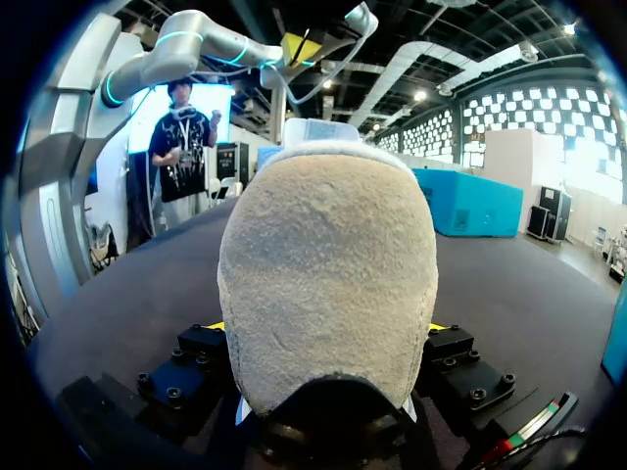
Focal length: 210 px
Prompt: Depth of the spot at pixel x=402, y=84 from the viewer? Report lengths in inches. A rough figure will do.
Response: approx. 182 inches

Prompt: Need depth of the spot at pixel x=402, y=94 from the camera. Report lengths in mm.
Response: approx. 5273 millimeters

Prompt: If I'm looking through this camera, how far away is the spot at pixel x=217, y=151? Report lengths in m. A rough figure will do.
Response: approx. 4.00 meters

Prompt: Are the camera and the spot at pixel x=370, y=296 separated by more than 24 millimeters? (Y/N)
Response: Y

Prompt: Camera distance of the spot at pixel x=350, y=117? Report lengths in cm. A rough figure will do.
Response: approx. 674 centimeters

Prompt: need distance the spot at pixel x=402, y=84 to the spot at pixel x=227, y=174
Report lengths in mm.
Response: approx. 5621 millimeters

